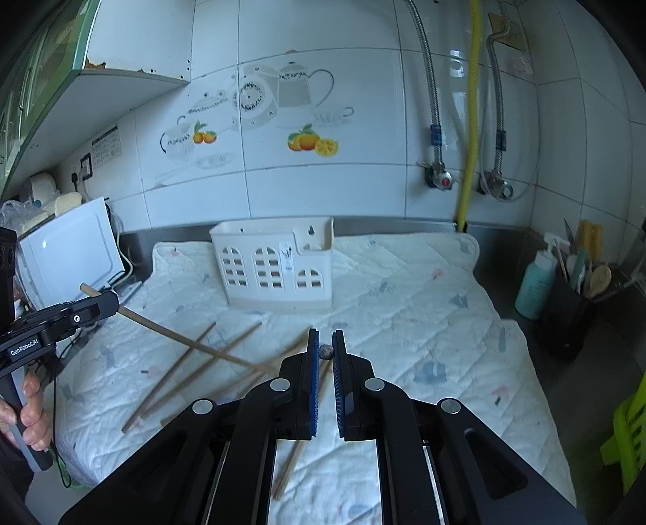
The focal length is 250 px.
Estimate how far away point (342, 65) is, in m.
0.346
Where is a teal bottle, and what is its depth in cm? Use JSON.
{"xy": [535, 283], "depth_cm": 31.9}
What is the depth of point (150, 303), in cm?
44.0
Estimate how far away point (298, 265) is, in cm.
36.8
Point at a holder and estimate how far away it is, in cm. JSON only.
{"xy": [275, 267], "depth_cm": 37.1}
